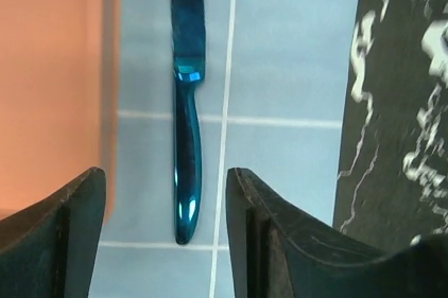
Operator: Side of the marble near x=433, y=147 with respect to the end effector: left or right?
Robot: Right.
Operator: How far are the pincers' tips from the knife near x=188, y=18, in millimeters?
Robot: About 127 millimeters.
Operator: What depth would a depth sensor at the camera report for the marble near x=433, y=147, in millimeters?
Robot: About 268 millimeters.
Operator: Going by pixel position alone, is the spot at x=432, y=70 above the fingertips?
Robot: Yes.
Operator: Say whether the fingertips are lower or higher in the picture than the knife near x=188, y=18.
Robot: Lower.
